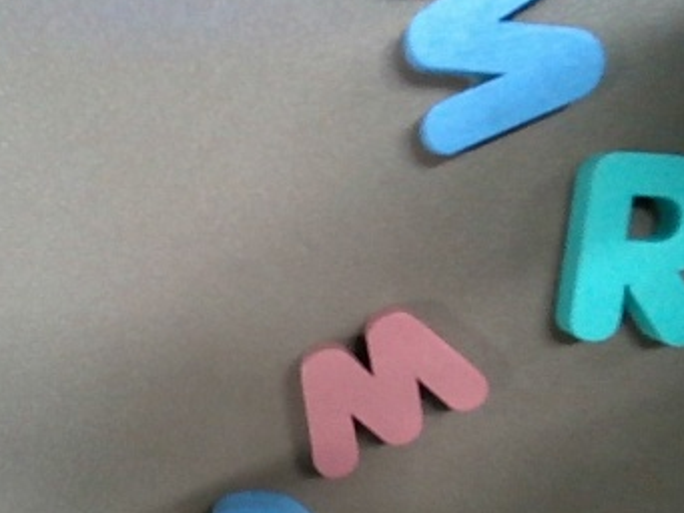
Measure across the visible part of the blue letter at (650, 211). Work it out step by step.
True size ≈ 2.9 cm
Edges: (634, 319), (659, 154)
Apparent size = √((659 - 634)² + (319 - 154)²) = 167 px
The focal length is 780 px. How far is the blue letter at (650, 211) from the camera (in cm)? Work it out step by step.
Distance from the camera = focal length · true size / apparent size = 780 · 2.9 / 167 = 13.5 cm
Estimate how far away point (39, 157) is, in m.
0.143
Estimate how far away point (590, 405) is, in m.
0.153
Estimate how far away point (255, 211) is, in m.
0.145
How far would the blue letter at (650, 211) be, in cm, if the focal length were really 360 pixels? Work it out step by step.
Distance from the camera = focal length · true size / apparent size = 360 · 2.9 / 167 = 6.3 cm
